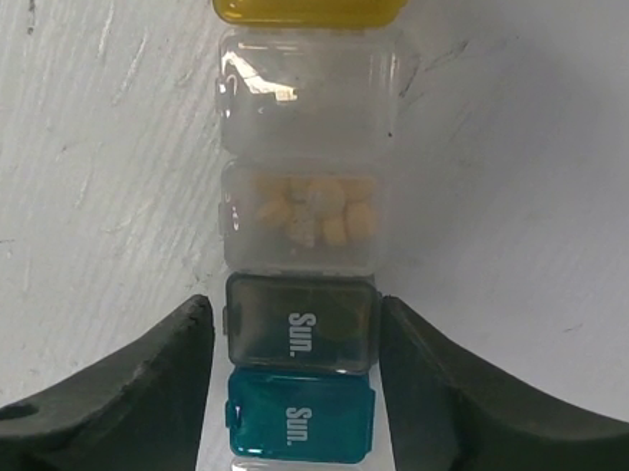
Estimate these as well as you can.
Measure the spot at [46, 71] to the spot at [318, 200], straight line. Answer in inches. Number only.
3.3
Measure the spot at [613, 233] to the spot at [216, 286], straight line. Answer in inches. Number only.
4.5
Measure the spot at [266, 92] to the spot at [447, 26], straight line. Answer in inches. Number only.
1.9
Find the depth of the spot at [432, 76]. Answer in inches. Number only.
5.7
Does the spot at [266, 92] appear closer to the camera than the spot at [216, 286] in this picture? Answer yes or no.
Yes
